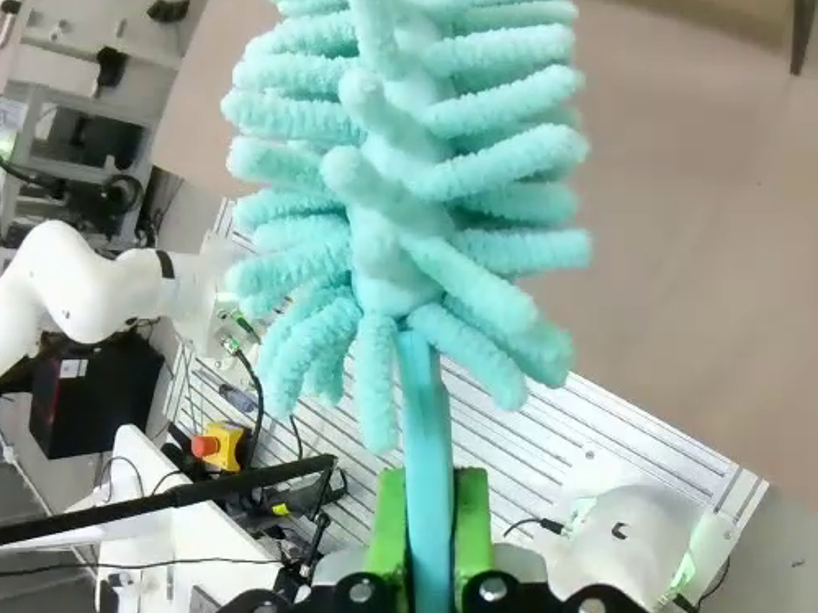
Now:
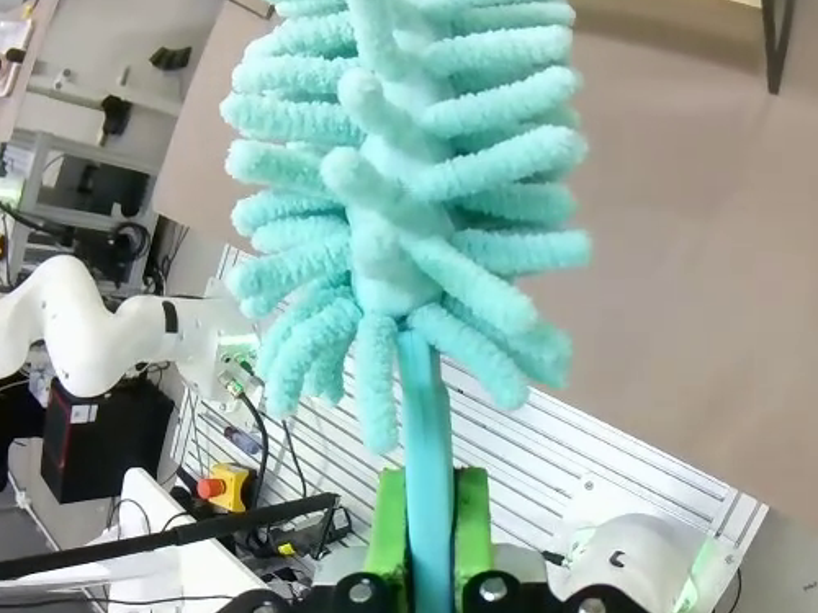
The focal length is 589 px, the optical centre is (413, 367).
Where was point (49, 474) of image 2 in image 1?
[38, 429]
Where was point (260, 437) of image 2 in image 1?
[256, 395]
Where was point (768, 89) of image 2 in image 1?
[789, 70]
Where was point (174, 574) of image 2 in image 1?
[165, 535]
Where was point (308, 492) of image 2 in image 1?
[304, 453]
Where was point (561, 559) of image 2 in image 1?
[561, 528]
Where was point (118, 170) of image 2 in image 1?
[113, 123]
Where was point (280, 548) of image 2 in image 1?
[274, 508]
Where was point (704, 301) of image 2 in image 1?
[717, 276]
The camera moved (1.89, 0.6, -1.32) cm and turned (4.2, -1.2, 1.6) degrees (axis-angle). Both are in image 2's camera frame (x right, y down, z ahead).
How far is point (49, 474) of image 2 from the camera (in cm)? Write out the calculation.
Match in image 1: (38, 429)
Lens distortion: too large to triangulate
Depth ≈ 214.8 cm
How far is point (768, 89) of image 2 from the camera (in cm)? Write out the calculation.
Match in image 1: (789, 70)
Lens distortion: too large to triangulate
Depth ≈ 48.7 cm
